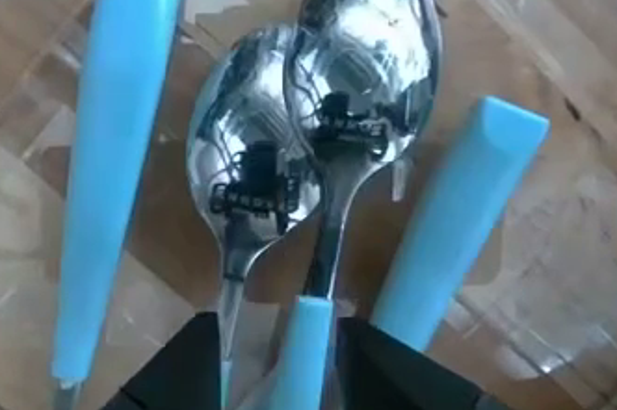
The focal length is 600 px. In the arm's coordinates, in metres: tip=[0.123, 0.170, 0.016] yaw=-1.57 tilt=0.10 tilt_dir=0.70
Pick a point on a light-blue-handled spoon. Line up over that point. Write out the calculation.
Light-blue-handled spoon: at (346, 106)
Where the gripper would land: (292, 286)
Offset right in the picture ~ 0.009 m
Offset up in the picture ~ 0.040 m
Picture right, in the arm's axes = (cos(yaw), sin(yaw)) = (cos(-1.57), sin(-1.57)) = (0.001, -1.000)
Picture up, in the arm's axes = (-sin(yaw), cos(yaw)) = (1.000, 0.001)
Move = offset right * picture right + offset up * picture up = 0.009 * (0.001, -1.000) + 0.040 * (1.000, 0.001) = (0.040, -0.009) m
Goal = tip + move = (0.123, 0.170) + (0.040, -0.009) = (0.163, 0.161) m
Length of the move = sqrt(0.040**2 + (-0.009)**2) = 0.041 m
Already lined up (within 0.02 m)? 0.041 >= 0.02, so no
